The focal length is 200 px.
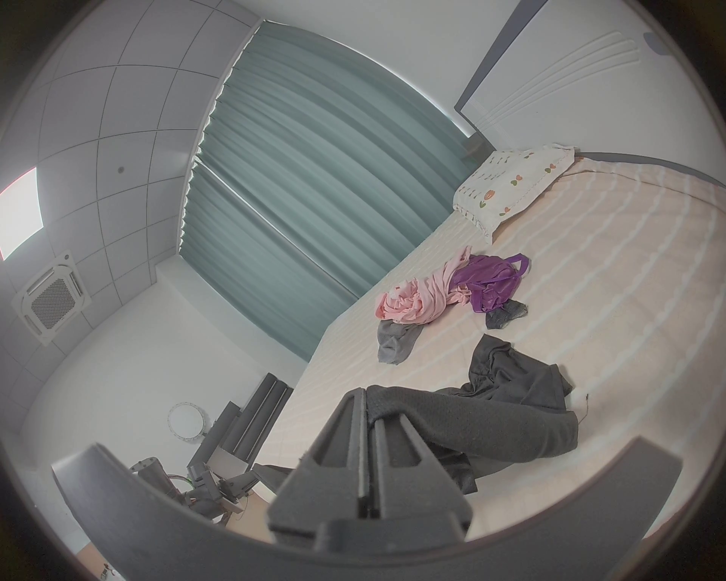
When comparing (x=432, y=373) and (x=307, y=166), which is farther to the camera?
(x=307, y=166)

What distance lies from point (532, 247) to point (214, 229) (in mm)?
2881

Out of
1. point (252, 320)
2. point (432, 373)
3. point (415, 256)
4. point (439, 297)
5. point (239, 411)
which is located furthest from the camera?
point (252, 320)

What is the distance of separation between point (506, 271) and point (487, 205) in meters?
0.32

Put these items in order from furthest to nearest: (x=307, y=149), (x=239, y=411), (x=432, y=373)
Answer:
(x=239, y=411), (x=307, y=149), (x=432, y=373)

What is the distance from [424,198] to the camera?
1.42 m

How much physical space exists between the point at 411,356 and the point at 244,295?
2.65m

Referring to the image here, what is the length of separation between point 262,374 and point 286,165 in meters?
2.67

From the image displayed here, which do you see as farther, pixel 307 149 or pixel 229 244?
pixel 229 244

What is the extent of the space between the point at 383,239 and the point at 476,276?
4.209 feet

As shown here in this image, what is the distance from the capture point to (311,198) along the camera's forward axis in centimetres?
160.9

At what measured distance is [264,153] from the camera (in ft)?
4.76

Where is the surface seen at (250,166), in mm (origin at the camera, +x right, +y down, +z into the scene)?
(-1086, -1198, 1542)

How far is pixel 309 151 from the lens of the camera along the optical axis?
139.7 cm

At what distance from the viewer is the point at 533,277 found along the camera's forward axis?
34.8 cm

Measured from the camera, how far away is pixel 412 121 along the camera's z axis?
1.15m

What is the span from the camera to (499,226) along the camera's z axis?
57.5cm

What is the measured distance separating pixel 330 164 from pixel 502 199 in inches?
53.67

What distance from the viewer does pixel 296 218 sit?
1.74 m

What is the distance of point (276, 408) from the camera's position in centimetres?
226.7

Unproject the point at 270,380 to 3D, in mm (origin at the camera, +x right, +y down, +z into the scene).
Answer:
(-1305, 1274, 2475)

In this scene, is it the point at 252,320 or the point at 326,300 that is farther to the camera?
the point at 252,320

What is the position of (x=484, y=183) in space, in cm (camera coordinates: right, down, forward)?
(53.3, -46.7, 70.2)
